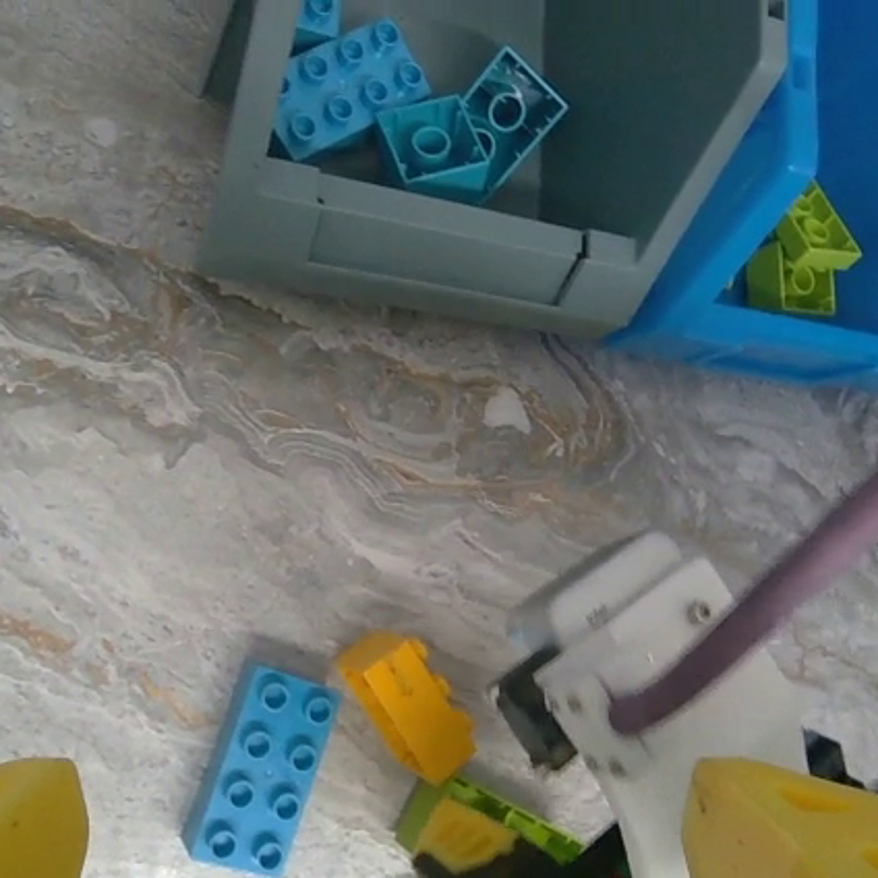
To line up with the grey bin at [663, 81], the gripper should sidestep right.
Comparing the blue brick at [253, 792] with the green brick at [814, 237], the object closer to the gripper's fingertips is the blue brick.
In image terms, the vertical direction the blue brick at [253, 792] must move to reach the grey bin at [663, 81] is up.
